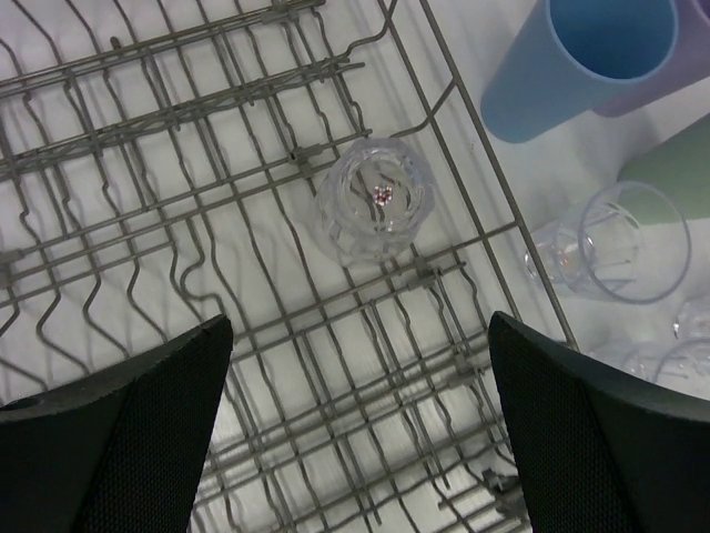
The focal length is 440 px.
Drag the lavender tumbler @ (689, 66) horizontally toward the nearest side edge of the frame. Which of its sides is at the front, right or left?
Answer:
right
As a diptych made by cutting this image in two, which panel omits the lavender tumbler @ (689, 66), left or right?
Answer:
left
Panning a tight window horizontally from the blue cup @ (548, 69) toward the light green tumbler @ (677, 167): is that a pan to the right or left?
Answer:
right
Would a sideways shift to the camera's left take the gripper away from or toward the light green tumbler @ (677, 167)?
Answer:
away from
From the wrist camera's view, on which side of the gripper, left or right, could another object sit while sharing the blue cup @ (548, 69)'s side?
Answer:
right
